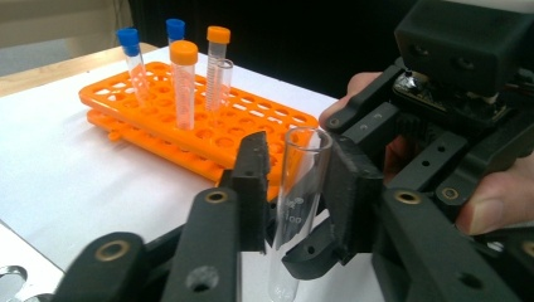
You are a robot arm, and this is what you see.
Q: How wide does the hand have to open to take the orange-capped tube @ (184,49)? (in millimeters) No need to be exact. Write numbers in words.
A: seventeen millimetres
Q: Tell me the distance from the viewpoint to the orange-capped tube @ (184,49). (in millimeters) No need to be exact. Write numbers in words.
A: two hundred seven millimetres
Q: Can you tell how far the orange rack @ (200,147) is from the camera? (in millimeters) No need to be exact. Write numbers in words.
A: two hundred fifty millimetres
